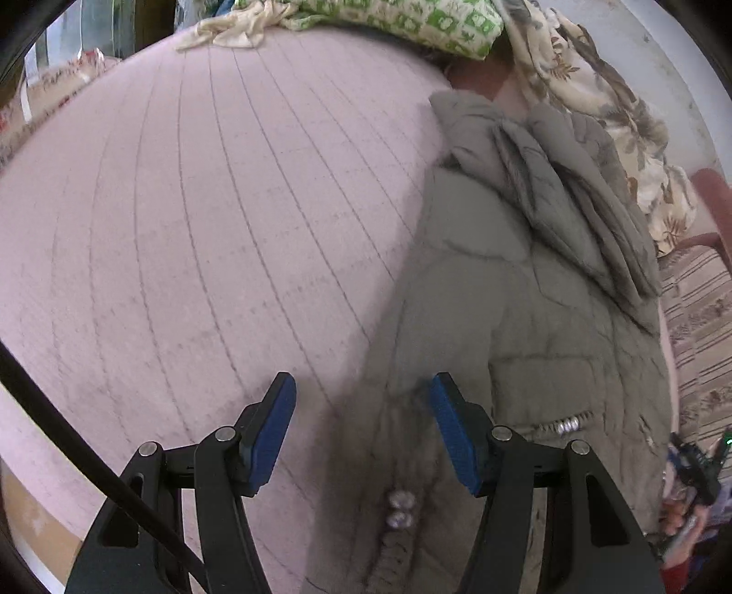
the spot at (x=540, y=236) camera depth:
190 millimeters
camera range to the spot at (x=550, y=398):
143 millimeters
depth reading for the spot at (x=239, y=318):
128 millimeters
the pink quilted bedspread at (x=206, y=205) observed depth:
143 millimeters
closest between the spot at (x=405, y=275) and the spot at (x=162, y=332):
The spot at (x=162, y=332)
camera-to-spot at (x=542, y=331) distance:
162 millimeters
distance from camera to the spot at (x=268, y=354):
127 millimeters
